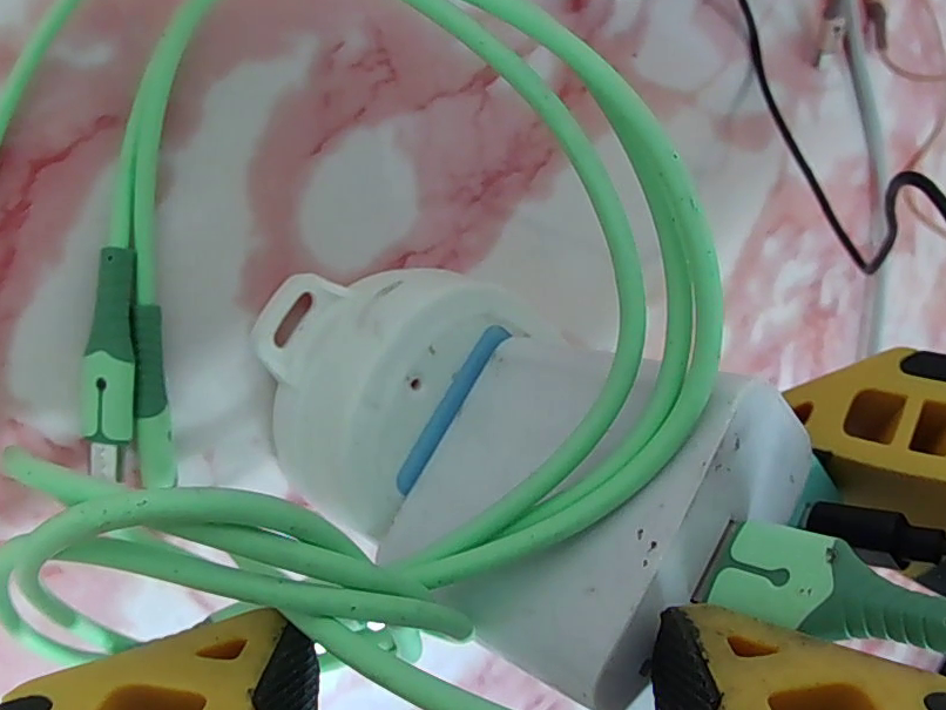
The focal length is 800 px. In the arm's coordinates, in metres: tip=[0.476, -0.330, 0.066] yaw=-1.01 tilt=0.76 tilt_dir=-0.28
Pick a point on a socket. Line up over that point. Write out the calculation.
Socket: pixel (581, 604)
Where the gripper would land: (438, 618)
Gap right in the picture: about 0.014 m
Gap up in the picture: about 0.002 m
Picture right, in the arm's axes = (cos(yaw), sin(yaw)) = (cos(-1.01), sin(-1.01)) = (0.532, -0.847)
Picture up, in the arm's axes = (-sin(yaw), cos(yaw)) = (0.847, 0.532)
Move = gap right * picture right + gap up * picture up = 0.014 * (0.532, -0.847) + 0.002 * (0.847, 0.532) = (0.009, -0.011) m
Goal = tip + move = (0.476, -0.330) + (0.009, -0.011) = (0.485, -0.341) m
Distance to move = sqrt(0.009^2 + (-0.011)^2) = 0.014 m
Lined up before moving (within 0.02 m)? 0.014 < 0.02, so yes
